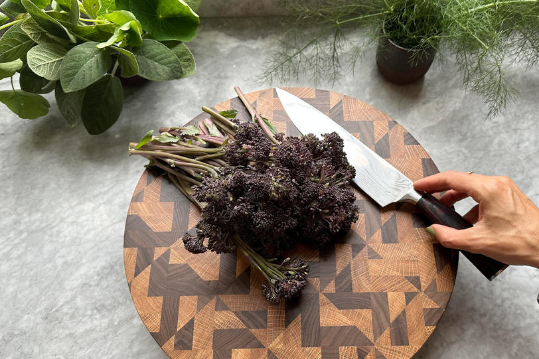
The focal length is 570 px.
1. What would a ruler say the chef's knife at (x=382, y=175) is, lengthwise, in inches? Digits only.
12.7
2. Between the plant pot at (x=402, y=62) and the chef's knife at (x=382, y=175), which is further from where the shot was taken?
plant pot
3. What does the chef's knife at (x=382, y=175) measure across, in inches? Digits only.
1.6
